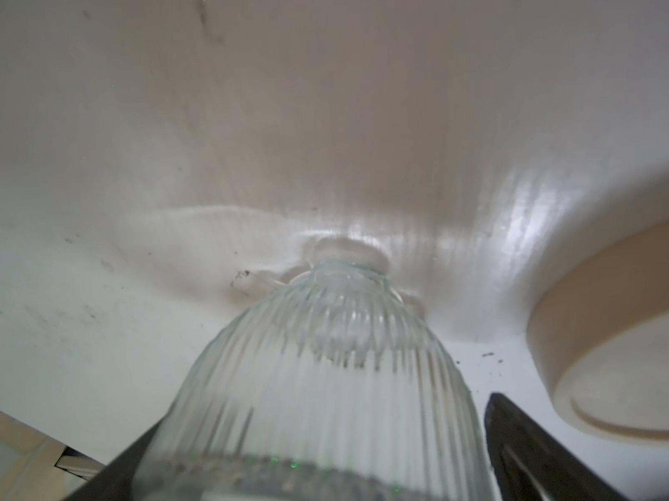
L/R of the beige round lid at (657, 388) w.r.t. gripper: Right
